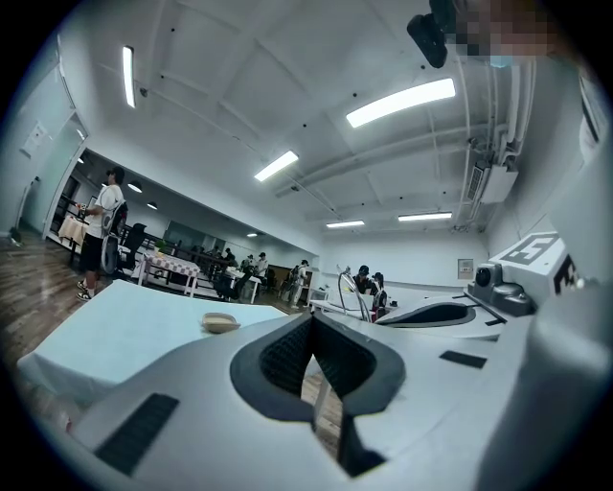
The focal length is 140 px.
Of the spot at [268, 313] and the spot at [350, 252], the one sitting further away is the spot at [350, 252].
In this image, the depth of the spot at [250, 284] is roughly 4.29 m.
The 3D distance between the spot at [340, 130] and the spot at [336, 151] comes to 0.49 m.
